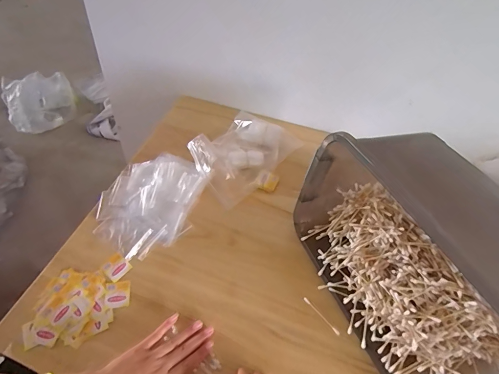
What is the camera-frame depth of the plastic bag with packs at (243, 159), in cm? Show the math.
Edges: (216, 197), (299, 141)
Physical span across the view: about 22.6 cm
Span in the image = sqrt((299 - 216)^2 + (197 - 141)^2) = 100 px
Focal length: about 330 px
Distance from the camera = focal length * physical span / span in the image = 330 * 22.6 / 100 = 74.6 cm
